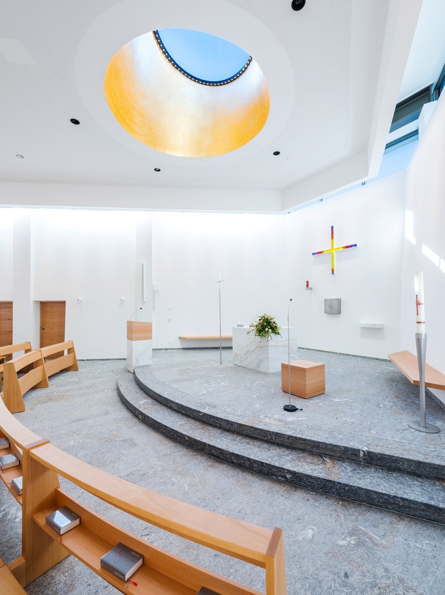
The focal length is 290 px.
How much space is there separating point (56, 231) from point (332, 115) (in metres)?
6.52

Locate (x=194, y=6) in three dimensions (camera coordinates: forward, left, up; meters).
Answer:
(2.92, 0.28, 2.94)

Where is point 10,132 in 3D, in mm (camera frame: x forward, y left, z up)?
(4801, 3515, 2733)

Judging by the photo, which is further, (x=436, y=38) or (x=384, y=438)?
(x=436, y=38)

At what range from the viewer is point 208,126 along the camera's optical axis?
20.0ft

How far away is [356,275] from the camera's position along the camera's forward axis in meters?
6.19

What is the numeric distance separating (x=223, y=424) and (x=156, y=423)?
2.76 ft

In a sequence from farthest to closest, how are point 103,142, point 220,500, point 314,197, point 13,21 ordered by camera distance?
point 314,197, point 103,142, point 13,21, point 220,500

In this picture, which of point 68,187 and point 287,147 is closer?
point 287,147

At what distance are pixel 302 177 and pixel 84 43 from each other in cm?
480

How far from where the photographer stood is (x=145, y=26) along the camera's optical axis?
3184 mm

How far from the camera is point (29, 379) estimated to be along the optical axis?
465 centimetres

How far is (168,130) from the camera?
5883 mm

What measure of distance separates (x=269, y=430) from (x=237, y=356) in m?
2.90

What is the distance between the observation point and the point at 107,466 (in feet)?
8.27

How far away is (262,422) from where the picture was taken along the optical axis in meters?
2.74

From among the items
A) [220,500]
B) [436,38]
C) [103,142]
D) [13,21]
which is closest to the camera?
[220,500]

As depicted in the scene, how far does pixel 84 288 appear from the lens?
23.7ft

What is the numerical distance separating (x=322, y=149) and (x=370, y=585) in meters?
5.97

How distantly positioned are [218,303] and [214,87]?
482 cm

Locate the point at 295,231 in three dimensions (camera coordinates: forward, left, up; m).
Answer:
(7.68, -1.95, 1.75)

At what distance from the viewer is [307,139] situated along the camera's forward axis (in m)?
5.16

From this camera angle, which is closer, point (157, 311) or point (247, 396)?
point (247, 396)
